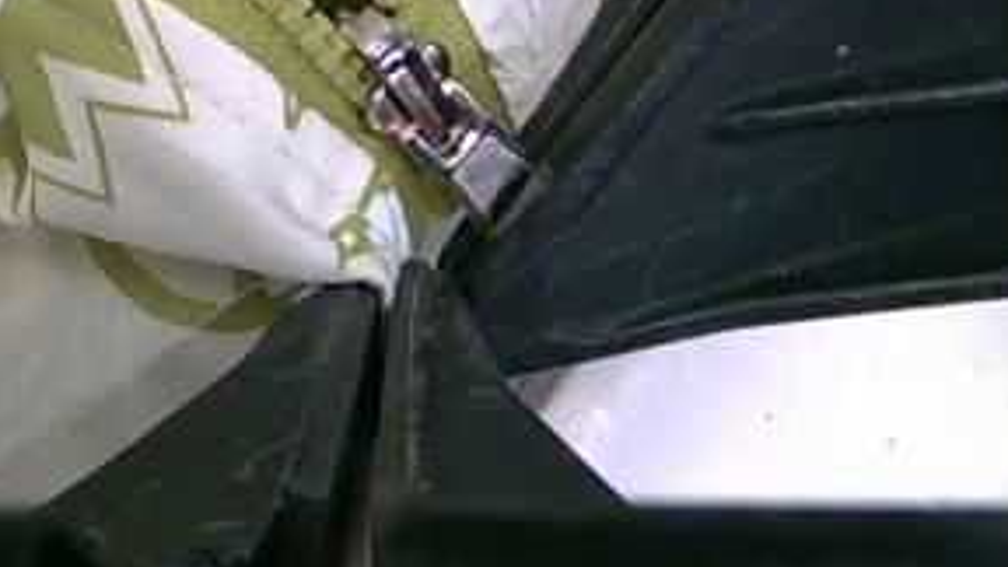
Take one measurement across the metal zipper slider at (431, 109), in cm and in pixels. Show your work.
Real span ~ 2.5 cm
Edges: (354, 34), (520, 194)
Span in pixels = sqrt((520 - 354)**2 + (194 - 34)**2) = 231 px
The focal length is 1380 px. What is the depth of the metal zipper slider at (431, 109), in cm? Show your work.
Depth = focal length * real span / span in pixels = 1380 * 2.5 / 231 = 14.9 cm
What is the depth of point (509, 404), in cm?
10.1
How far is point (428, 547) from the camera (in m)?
0.035
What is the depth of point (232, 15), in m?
0.141
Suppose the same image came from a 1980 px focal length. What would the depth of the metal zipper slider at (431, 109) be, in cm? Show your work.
Depth = focal length * real span / span in pixels = 1980 * 2.5 / 231 = 21.4 cm
